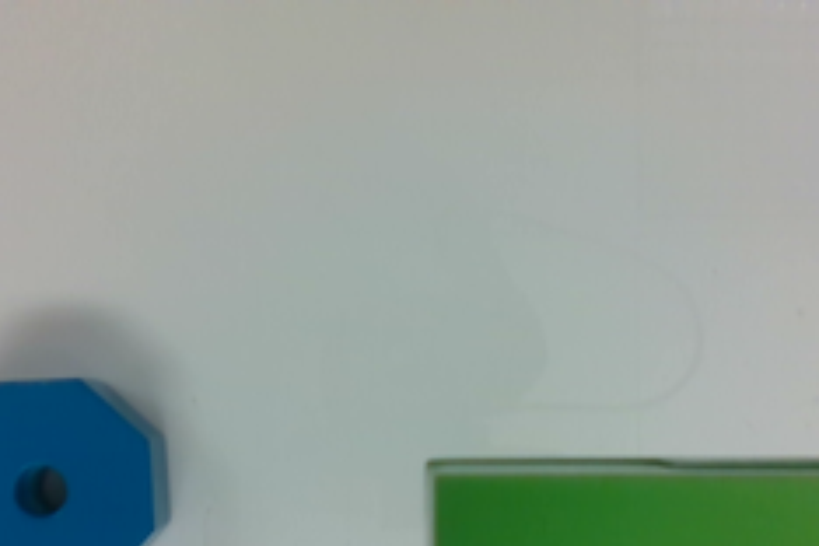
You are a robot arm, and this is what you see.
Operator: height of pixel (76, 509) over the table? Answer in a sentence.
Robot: Its height is 1.1 in.
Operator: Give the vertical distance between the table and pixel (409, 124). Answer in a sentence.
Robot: Its height is 0.0 in.
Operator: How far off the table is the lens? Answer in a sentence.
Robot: The camera is at 14.7 in.
